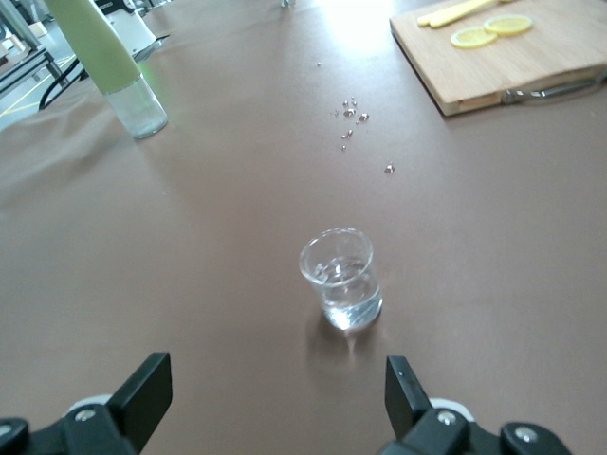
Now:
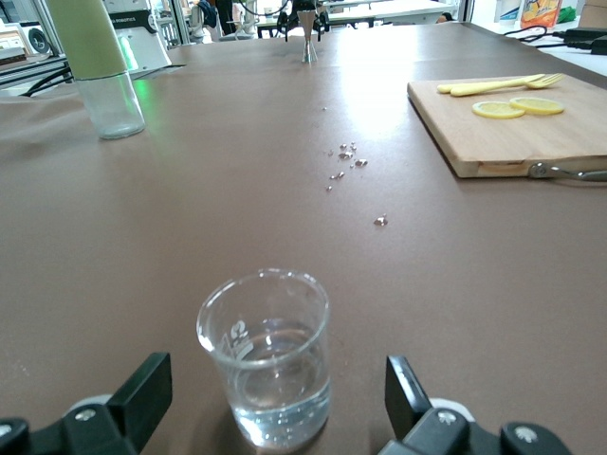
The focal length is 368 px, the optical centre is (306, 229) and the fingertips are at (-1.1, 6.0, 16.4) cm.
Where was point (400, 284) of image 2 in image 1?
[411, 216]
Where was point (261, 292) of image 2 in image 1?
[327, 244]
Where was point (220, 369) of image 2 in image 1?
[316, 289]
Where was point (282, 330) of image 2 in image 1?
[343, 263]
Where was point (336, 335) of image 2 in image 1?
[376, 258]
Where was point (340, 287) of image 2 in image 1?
[371, 226]
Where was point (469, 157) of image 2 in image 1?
[450, 98]
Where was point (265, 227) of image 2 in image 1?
[304, 192]
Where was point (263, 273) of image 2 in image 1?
[325, 234]
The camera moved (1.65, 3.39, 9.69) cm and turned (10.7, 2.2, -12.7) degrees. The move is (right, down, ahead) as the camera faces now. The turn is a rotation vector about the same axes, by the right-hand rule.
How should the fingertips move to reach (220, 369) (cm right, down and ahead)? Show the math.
In image 1: (316, 289)
Lens distortion: small
With the camera's turn undone = (316, 289) rotated by (-10.7, -2.2, 12.7) degrees = (280, 361)
Disparity in x = 280 - 220 = 60 px
Pixels from centre = 280 - 306 = -26 px
Depth = (focal length * move right - pixels from centre * move ahead) / disparity = (368 * 1.65 - (-26) * 9.69) / 60 = (607.2 - (-251.94)) / 60 = 859.14 / 60 = 14.3 cm
Right of the camera = (x - centre x) * depth / focal length = (220 - 306) * 14.3 / 368 = -3.3 cm
Down from the camera = (y - centre y) * depth / focal length = (369 - 229) * 14.3 / 368 = 5.4 cm
From the fingertips = (right, down, depth) - fingertips = (-3.3, 5.4, 14.3) - (-1.1, 6.0, 16.4) = (-2.2, -0.6, -2.1) cm
Would closing now pinch that exact spot? maybe
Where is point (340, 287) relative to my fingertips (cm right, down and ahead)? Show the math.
In image 1: (371, 226)
Lens distortion: small
With the camera's turn undone = (371, 226) rotated by (-10.7, -2.2, 12.7) degrees = (349, 308)
Disparity in y = 308 - 287 = 21 px
Pixels from centre = 308 - 229 = 79 px
Depth = (focal length * move down - pixels from centre * move ahead) / disparity = (368 * 3.39 - 79 * 9.69) / 21 = (1247.52 - 765.51) / 21 = 482.01 / 21 = 23.0 cm
Right of the camera = (x - centre x) * depth / focal length = (340 - 306) * 23.0 / 368 = 2.1 cm
Down from the camera = (y - centre y) * depth / focal length = (287 - 229) * 23.0 / 368 = 3.6 cm
From the fingertips = (right, down, depth) - fingertips = (2.1, 3.6, 23.0) - (-1.1, 6.0, 16.4) = (3.2, -2.4, 6.6) cm
Would closing now pinch that exact spot? no
